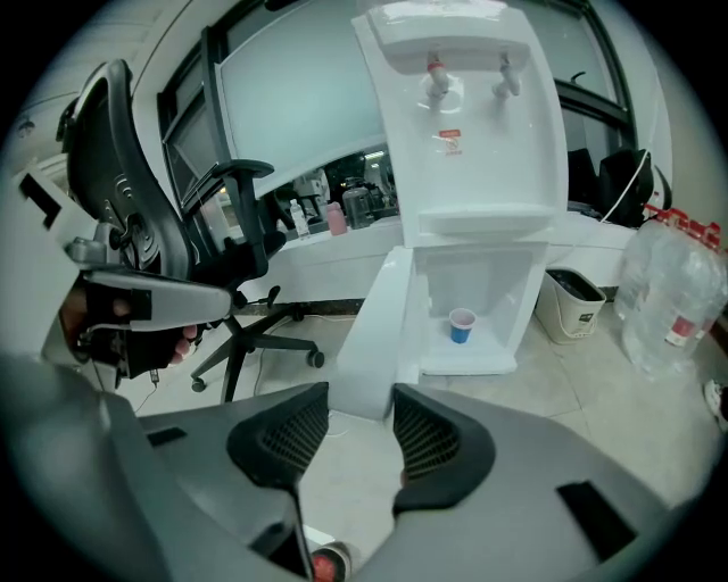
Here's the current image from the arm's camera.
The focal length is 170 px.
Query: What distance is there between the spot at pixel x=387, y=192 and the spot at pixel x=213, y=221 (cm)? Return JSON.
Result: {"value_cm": 162.9}
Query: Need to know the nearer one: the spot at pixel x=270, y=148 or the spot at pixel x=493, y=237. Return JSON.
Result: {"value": "spot at pixel x=493, y=237"}
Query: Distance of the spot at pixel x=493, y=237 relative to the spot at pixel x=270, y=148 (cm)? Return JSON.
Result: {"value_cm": 122.3}
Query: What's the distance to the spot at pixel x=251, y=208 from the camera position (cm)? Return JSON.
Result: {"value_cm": 39.3}
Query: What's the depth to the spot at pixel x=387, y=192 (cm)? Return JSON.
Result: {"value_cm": 85.0}
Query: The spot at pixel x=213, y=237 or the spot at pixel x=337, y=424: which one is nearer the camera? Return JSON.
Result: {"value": "spot at pixel x=337, y=424"}
